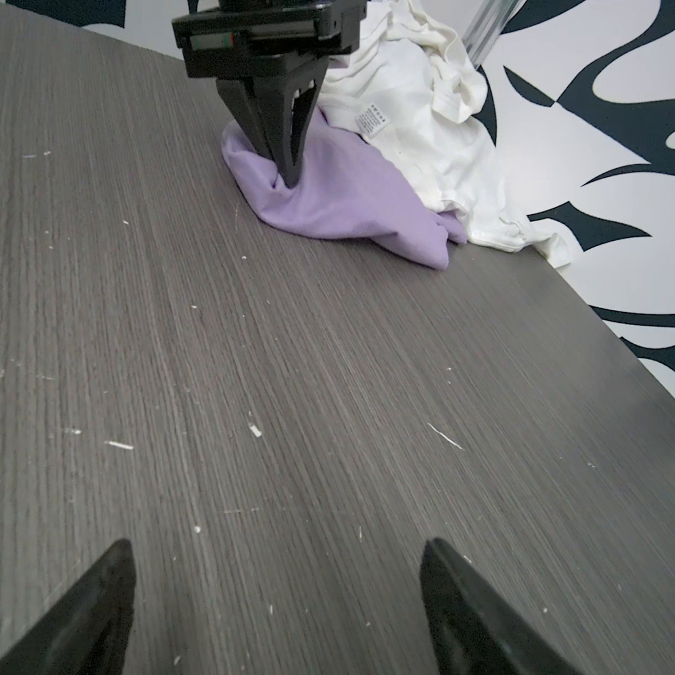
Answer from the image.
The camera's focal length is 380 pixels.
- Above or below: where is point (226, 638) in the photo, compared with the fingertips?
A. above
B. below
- B.
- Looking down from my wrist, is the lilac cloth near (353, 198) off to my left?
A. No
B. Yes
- A.
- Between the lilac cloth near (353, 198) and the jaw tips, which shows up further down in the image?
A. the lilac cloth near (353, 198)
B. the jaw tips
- B.
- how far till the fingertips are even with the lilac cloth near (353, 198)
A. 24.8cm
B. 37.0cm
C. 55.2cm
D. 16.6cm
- A.
